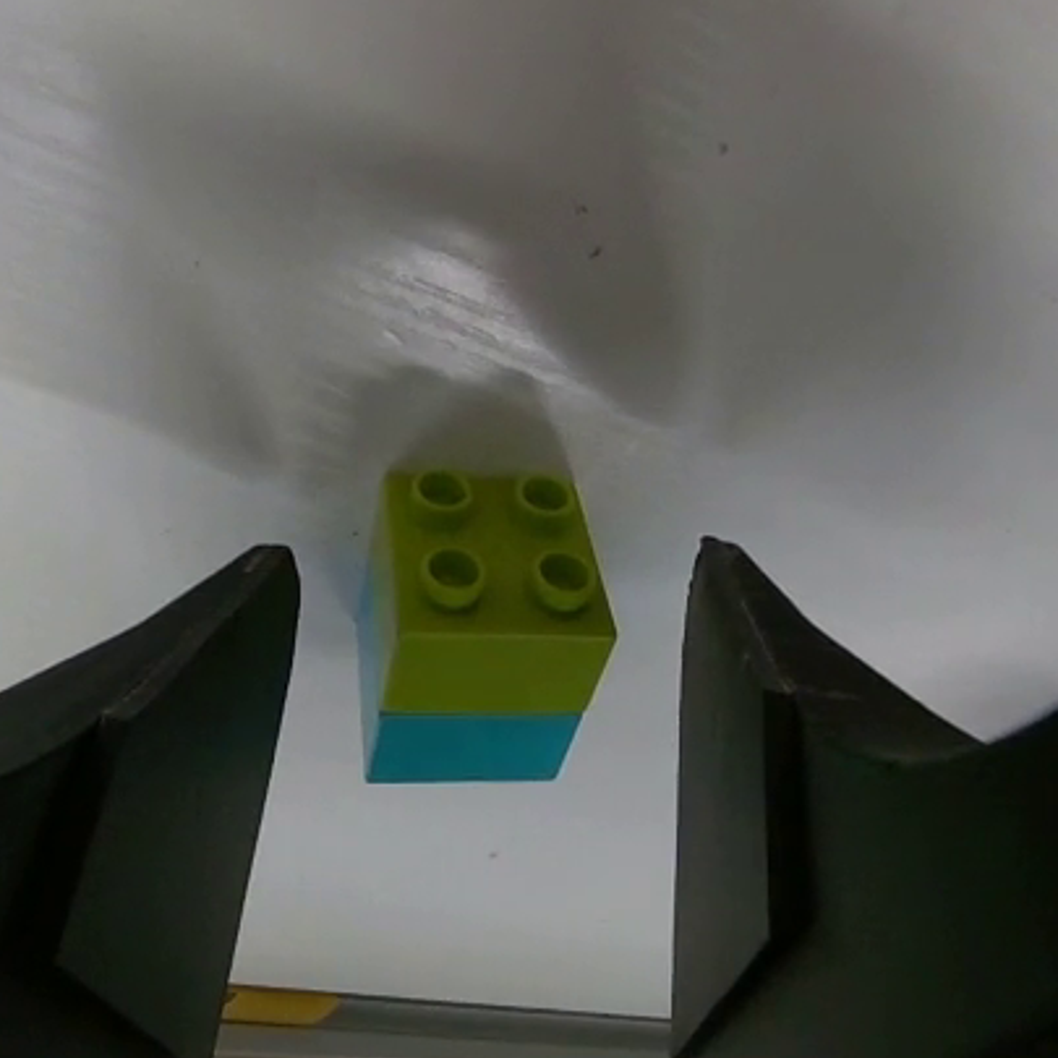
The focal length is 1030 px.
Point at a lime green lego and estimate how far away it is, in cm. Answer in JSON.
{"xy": [484, 602], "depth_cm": 14.3}
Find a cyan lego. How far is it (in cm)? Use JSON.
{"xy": [468, 745], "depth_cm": 15.7}
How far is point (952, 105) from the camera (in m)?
0.130
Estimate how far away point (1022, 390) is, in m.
0.166
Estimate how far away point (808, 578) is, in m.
0.192
